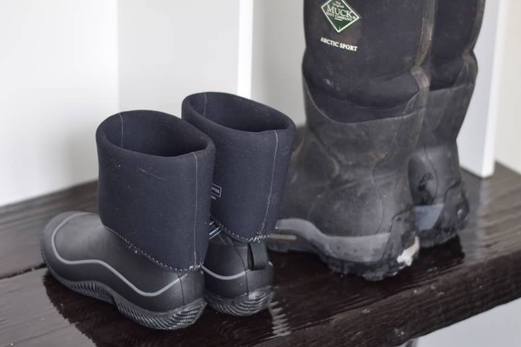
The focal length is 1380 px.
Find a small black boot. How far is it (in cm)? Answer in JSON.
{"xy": [241, 195], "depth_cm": 148.0}
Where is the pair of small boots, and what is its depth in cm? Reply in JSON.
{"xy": [179, 211], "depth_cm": 143.4}
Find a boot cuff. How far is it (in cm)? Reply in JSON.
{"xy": [156, 185], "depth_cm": 142.5}
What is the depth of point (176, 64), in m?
1.74
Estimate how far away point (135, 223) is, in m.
1.46
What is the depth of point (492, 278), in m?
1.71
